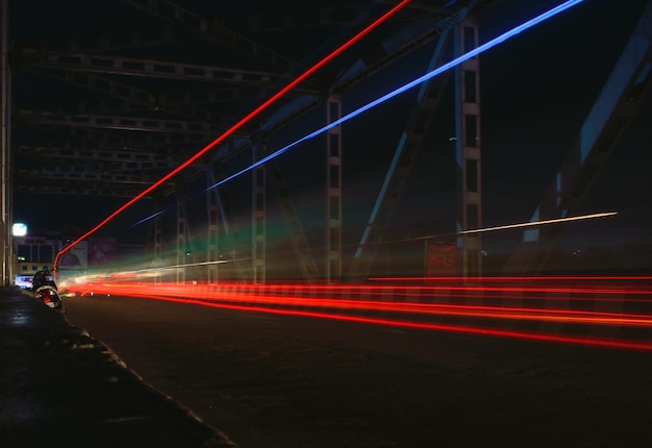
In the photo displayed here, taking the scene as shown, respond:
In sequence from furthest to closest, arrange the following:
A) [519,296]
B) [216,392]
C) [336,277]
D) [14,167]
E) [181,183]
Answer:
[181,183]
[14,167]
[336,277]
[519,296]
[216,392]

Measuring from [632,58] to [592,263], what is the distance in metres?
4.02

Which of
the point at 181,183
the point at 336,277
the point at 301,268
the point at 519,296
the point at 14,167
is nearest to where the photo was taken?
the point at 519,296

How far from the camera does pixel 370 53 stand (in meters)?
23.5

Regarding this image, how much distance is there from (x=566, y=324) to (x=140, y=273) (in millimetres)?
38171

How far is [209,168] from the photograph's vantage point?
42.8 m

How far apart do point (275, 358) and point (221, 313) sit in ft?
31.8

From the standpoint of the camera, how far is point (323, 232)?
2620 centimetres

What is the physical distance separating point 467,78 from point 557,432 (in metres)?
14.5

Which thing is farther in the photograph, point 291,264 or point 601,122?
point 291,264

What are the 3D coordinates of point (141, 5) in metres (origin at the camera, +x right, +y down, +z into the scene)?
(-5.41, -6.39, 20.58)

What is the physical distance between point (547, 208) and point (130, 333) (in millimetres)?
8950

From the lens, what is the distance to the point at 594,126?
1412 centimetres

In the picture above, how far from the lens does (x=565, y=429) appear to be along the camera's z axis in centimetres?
501

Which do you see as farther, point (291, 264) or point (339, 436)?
point (291, 264)

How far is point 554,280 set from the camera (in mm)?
12406

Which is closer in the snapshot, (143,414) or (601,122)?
(143,414)

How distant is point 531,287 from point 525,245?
1022 millimetres

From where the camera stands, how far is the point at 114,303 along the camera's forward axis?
25.1m

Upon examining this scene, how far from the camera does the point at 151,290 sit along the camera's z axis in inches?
1519

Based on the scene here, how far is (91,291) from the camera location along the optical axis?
45.0 metres

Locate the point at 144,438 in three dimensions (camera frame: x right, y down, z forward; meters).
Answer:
(-0.85, 1.01, 3.30)

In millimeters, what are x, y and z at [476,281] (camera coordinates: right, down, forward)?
(3121, 1199, 14570)
